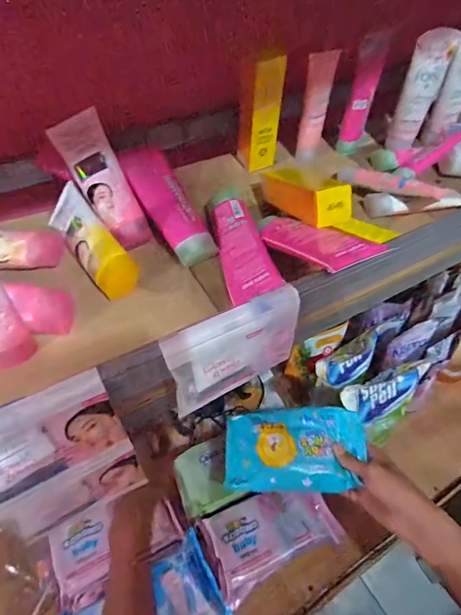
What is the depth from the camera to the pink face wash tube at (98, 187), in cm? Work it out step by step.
Edges: (69, 117), (134, 248)
Actual size parallel to the image plane ≈ 16.0 cm
Apparent size = √((134 - 69)² + (248 - 117)²) = 146 px
Focal length ≈ 390 px
Distance from the camera = focal length × actual size / apparent size = 390 × 16.0 / 146 = 42.7 cm
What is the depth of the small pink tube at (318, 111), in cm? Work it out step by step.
Edges: (325, 51), (303, 161)
Actual size parallel to the image plane ≈ 14.5 cm
Apparent size = √((325 - 303)² + (161 - 51)²) = 112 px
Distance from the camera = focal length × actual size / apparent size = 390 × 14.5 / 112 = 50.5 cm
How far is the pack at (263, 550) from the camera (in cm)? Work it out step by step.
Edges: (211, 569), (322, 497)
Actual size parallel to the image plane ≈ 18.8 cm
Apparent size = √((322 - 211)² + (569 - 497)²) = 132 px
Distance from the camera = focal length × actual size / apparent size = 390 × 18.8 / 132 = 55.5 cm
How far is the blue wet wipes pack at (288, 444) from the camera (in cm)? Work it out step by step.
Edges: (224, 451), (368, 451)
Actual size parallel to the image plane ≈ 19.3 cm
Apparent size = 368 - 224 = 144 px
Distance from the camera = focal length × actual size / apparent size = 390 × 19.3 / 144 = 52.3 cm
